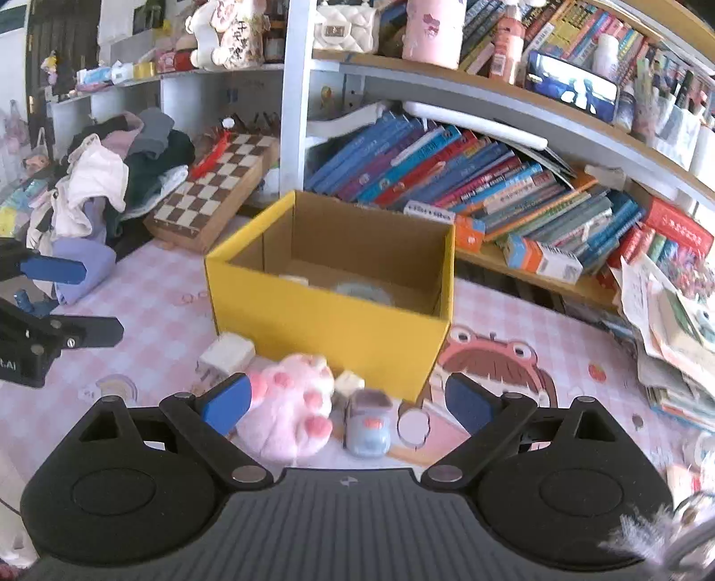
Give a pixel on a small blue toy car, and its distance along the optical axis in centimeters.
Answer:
[369, 423], 27.2 centimeters

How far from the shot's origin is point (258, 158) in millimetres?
562

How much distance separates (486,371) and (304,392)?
0.241 m

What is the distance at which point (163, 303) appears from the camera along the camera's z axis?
1.364 feet

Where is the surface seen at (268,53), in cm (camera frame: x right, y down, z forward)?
(-15.4, -47.6, 50.9)

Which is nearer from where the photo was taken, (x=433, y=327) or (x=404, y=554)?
(x=404, y=554)

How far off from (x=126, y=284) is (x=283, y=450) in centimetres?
38.2

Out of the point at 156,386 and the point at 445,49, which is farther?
the point at 445,49

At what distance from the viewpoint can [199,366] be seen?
331 millimetres

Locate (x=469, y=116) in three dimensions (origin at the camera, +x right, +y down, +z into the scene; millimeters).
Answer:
(164, -244, 380)

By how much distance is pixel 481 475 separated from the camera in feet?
0.182

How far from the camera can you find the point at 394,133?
1.771 feet

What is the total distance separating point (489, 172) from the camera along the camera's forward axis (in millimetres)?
510

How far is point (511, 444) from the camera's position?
6.9cm

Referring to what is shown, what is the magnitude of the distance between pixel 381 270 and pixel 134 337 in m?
0.363

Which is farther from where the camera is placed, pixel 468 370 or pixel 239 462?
pixel 468 370

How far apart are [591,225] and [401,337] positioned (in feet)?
1.542

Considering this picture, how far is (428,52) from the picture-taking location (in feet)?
1.200
